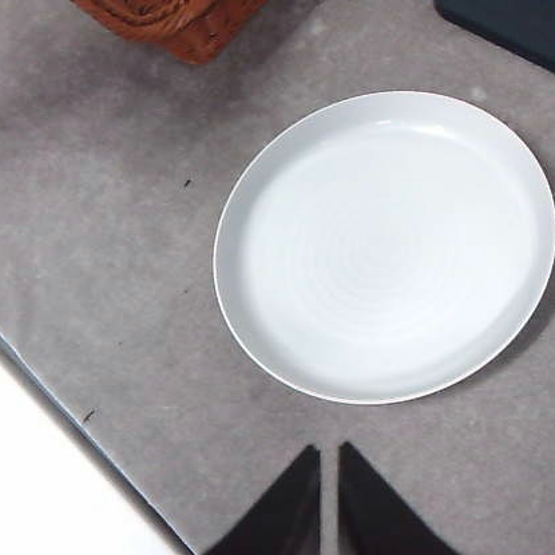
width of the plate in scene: 18.4 centimetres
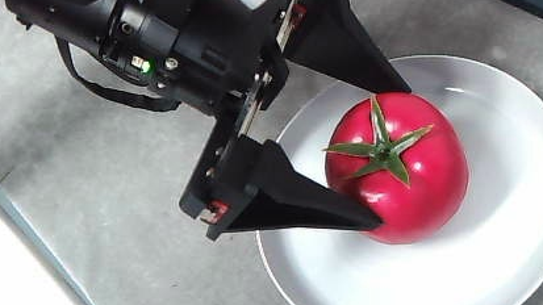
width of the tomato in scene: 6.3 centimetres
